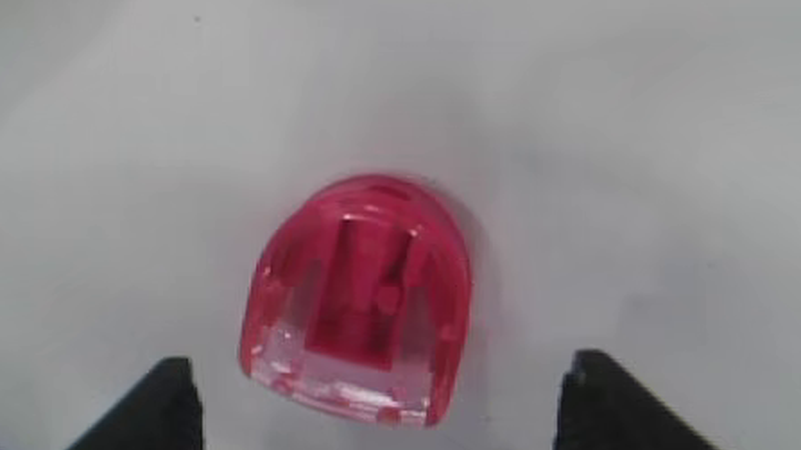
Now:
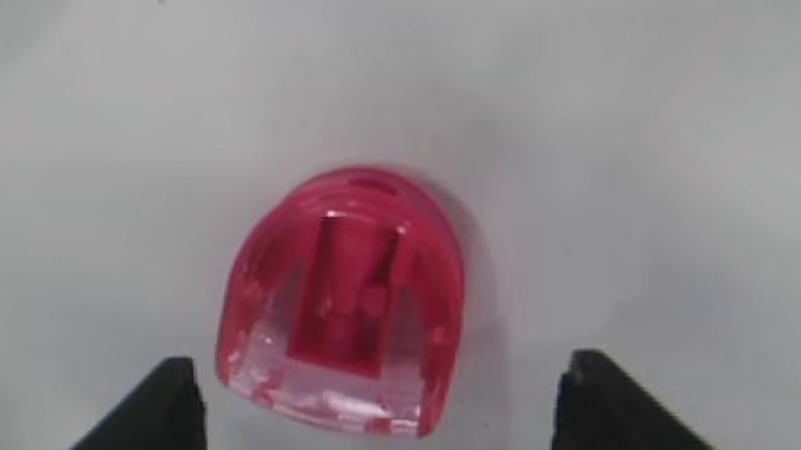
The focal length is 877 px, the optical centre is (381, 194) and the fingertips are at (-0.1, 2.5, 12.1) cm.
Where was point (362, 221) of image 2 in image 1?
[378, 224]
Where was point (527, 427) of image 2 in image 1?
[529, 419]
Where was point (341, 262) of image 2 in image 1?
[357, 262]
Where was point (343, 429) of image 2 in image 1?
[356, 417]
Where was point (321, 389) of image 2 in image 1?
[336, 380]
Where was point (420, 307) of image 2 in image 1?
[429, 305]
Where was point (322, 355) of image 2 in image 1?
[337, 349]
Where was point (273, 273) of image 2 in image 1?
[293, 272]
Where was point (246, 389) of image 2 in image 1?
[267, 379]
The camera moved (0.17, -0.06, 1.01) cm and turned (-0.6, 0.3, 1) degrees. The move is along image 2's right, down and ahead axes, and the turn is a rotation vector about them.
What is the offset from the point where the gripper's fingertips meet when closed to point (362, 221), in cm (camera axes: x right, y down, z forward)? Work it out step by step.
In image 1: (378, 224)
Lens distortion: small
With the camera's turn undone = (378, 224) rotated by (0.6, -0.3, -1) degrees = (374, 215)
Parallax in x = 374 − 362 = 12 px
Pixels from centre = 374 − 381 = -7 px
Depth = (focal length × move right − pixels from centre × move ahead) / parallax = (877 × 0.17 − (-7) × 1.01) / 12 = (149.09 − (-7.07)) / 12 = 156.16 / 12 = 13.0 cm
Right of the camera = (x − centre x) × depth / focal length = (362 − 381) × 13.0 / 877 = -0.3 cm
Down from the camera = (y − centre y) × depth / focal length = (221 − 194) × 13.0 / 877 = 0.4 cm
From the fingertips = (right, down, depth) − fingertips = (-0.3, 0.4, 13.0) − (-0.1, 2.5, 12.1) = (-0.2, -2.1, 0.9) cm
Between the fingers? no
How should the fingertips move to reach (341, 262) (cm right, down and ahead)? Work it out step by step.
In image 1: (357, 262)
Lens distortion: small
With the camera's turn undone = (357, 262) rotated by (0.6, -0.3, -1) degrees = (354, 253)
Parallax in x = 354 − 341 = 13 px
Pixels from centre = 354 − 381 = -27 px
Depth = (focal length × move right − pixels from centre × move ahead) / parallax = (877 × 0.17 − (-27) × 1.01) / 13 = (149.09 − (-27.27)) / 13 = 176.36 / 13 = 13.6 cm
Right of the camera = (x − centre x) × depth / focal length = (341 − 381) × 13.6 / 877 = -0.6 cm
Down from the camera = (y − centre y) × depth / focal length = (262 − 194) × 13.6 / 877 = 1.1 cm
From the fingertips = (right, down, depth) − fingertips = (-0.6, 1.1, 13.6) − (-0.1, 2.5, 12.1) = (-0.5, -1.4, 1.5) cm
Between the fingers? no
